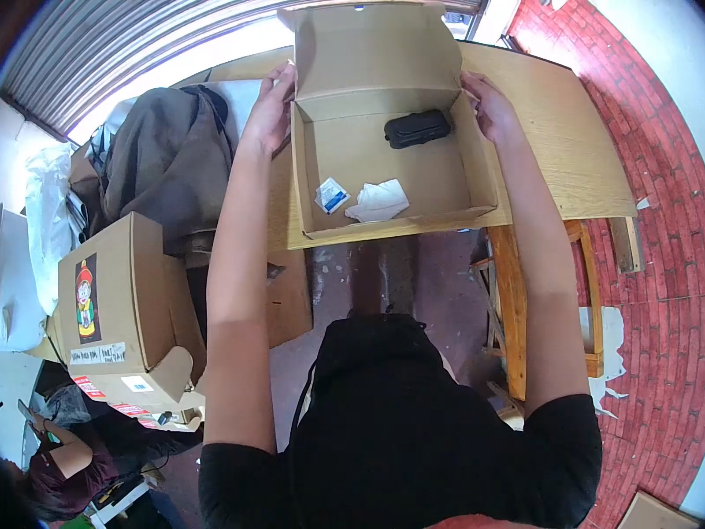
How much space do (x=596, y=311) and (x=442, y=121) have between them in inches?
28.85

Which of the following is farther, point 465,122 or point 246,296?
point 465,122

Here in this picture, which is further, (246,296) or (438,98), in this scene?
(438,98)

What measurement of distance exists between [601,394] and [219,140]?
1.23 metres

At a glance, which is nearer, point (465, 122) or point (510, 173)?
point (510, 173)

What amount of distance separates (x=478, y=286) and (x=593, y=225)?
781 millimetres

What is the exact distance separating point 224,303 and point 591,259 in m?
0.95

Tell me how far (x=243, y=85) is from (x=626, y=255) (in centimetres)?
101.6

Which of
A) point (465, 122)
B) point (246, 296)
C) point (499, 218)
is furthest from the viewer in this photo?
point (499, 218)

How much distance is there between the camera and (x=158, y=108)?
35.9 cm

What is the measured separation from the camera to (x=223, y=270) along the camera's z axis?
29.5 centimetres

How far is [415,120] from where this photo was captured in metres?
0.39

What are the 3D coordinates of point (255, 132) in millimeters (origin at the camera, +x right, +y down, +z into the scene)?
(-129, -172, 309)

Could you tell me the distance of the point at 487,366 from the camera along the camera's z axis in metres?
1.29

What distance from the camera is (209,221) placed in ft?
1.25

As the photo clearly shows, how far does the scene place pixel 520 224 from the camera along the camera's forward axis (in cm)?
31.0

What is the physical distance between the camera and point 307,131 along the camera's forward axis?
15.81 inches

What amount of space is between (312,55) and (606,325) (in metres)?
1.03

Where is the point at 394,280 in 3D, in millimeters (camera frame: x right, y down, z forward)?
(222, 86, 1418)

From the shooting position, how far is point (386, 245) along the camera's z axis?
4.747ft

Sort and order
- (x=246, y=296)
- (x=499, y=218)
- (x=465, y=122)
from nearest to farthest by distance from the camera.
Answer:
(x=246, y=296)
(x=465, y=122)
(x=499, y=218)

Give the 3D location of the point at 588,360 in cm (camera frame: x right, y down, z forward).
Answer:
(72.7, 29.8, 55.8)

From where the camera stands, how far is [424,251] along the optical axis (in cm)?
143.3
